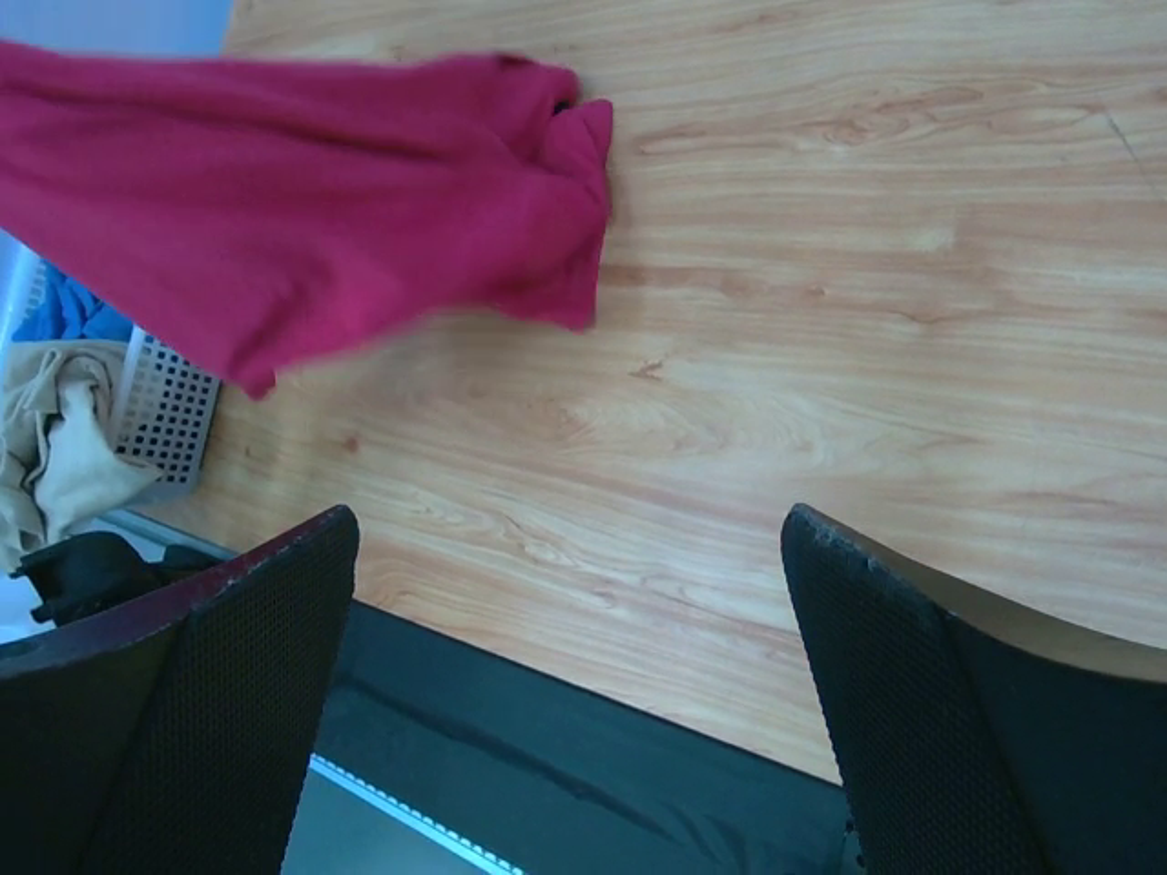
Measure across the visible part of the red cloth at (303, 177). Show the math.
Actual size ≈ 15.7 cm
Endpoints: (299, 359), (306, 64)
Apparent size = sqrt((306 - 299)^2 + (359 - 64)^2) = 295 px
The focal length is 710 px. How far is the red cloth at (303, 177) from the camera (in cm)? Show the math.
Depth = focal length * actual size / apparent size = 710 * 15.7 / 295 = 37.8 cm
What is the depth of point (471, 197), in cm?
42.1
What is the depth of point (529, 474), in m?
0.48
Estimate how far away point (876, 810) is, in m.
0.11
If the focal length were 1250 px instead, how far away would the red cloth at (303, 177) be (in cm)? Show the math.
Depth = focal length * actual size / apparent size = 1250 * 15.7 / 295 = 66.5 cm
